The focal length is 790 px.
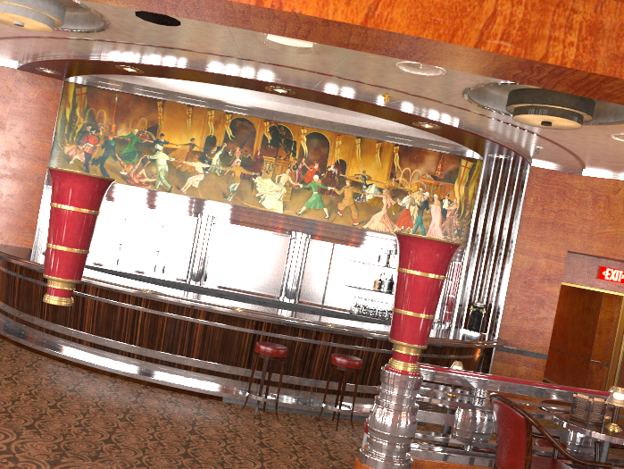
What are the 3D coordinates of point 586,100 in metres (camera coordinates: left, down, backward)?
(-2.52, -1.23, -7.49)

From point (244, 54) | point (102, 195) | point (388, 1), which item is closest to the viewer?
point (388, 1)

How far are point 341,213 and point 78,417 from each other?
584 centimetres

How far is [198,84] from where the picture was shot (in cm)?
1125

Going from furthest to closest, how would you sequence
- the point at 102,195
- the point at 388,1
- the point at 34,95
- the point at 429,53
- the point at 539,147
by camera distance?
the point at 34,95 → the point at 539,147 → the point at 102,195 → the point at 429,53 → the point at 388,1

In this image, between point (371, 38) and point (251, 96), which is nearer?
point (371, 38)

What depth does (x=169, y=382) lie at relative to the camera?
337 inches

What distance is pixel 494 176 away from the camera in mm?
11732

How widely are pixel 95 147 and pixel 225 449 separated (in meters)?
6.15

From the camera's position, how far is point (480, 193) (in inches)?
463

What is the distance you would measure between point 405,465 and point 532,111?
427cm

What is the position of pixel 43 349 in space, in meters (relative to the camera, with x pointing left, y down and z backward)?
(3.14, 1.35, -9.06)

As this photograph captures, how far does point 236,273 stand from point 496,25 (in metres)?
9.89

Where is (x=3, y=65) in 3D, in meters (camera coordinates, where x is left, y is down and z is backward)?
(4.40, -2.41, -11.05)

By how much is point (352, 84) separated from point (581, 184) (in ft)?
15.8

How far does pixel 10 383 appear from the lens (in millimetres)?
7485

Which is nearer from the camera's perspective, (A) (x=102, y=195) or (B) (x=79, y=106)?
(A) (x=102, y=195)

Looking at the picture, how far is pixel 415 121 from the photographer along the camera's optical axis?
9.59 metres

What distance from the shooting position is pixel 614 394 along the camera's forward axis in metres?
4.77

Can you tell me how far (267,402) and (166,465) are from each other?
275cm

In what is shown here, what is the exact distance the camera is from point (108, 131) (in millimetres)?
11460

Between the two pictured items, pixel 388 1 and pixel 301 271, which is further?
pixel 301 271

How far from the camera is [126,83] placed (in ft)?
37.4
